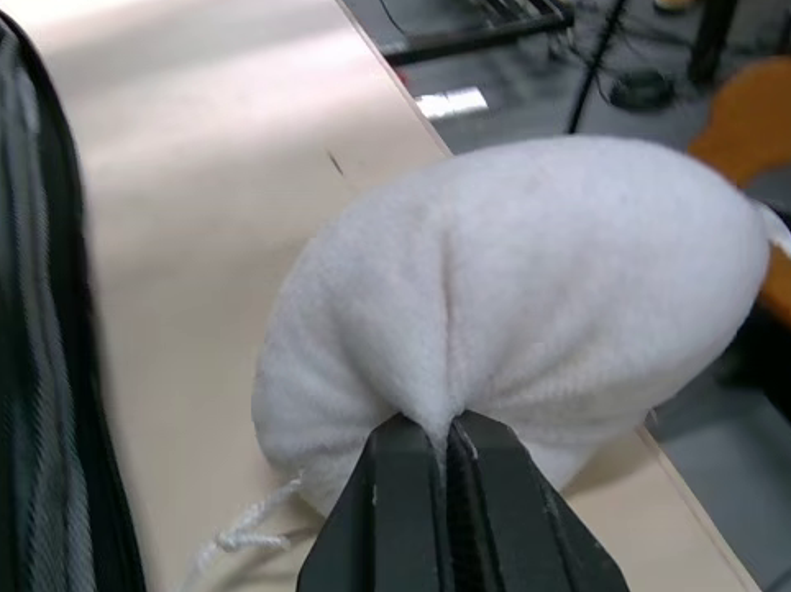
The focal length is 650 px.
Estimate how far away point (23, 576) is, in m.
0.104
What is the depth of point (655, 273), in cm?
9.7
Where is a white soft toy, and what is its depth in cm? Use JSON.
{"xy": [545, 286], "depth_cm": 9.4}
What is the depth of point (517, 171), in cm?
10.1
